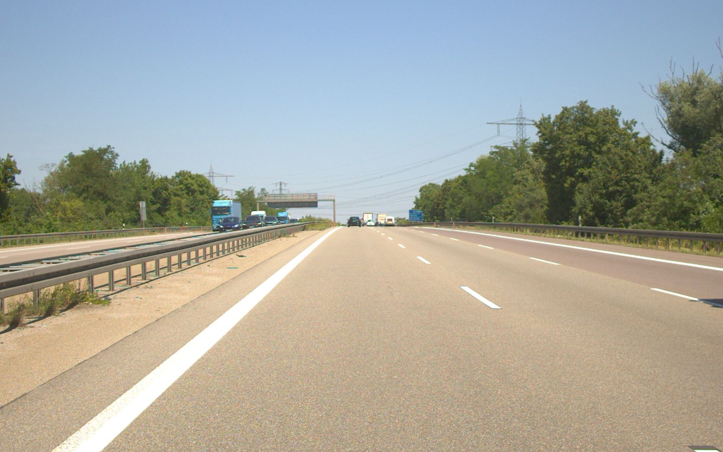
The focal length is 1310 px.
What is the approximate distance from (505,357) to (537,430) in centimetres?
445

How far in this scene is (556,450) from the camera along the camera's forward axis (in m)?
8.34

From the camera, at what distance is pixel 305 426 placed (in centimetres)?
921

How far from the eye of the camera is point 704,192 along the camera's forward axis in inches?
2568

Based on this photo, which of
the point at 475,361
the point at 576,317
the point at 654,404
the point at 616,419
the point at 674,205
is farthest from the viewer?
the point at 674,205

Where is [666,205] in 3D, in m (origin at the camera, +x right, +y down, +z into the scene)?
(15.72, -1.06, 67.60)

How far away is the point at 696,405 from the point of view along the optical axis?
10342 millimetres

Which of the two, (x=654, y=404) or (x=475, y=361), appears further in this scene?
(x=475, y=361)

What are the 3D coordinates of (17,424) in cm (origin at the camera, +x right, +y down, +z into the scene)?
(-240, 138, 917)

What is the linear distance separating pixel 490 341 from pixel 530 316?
3.65 m

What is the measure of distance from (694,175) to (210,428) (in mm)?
59457

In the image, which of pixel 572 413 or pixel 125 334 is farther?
pixel 125 334

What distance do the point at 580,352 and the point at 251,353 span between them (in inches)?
139

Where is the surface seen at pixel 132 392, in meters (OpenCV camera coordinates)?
(-1.88, 1.36, 10.77)

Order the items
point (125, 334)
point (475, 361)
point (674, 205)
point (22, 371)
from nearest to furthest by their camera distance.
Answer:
point (22, 371), point (475, 361), point (125, 334), point (674, 205)

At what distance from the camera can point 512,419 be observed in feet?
31.2

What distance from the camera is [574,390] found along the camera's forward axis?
11203 mm

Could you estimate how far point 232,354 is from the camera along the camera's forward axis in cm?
1371

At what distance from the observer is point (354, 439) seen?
8.76 meters

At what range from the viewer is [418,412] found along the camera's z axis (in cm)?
980

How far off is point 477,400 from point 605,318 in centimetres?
870

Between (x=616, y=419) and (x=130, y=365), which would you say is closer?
(x=616, y=419)

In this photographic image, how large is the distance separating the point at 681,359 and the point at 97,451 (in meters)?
7.22
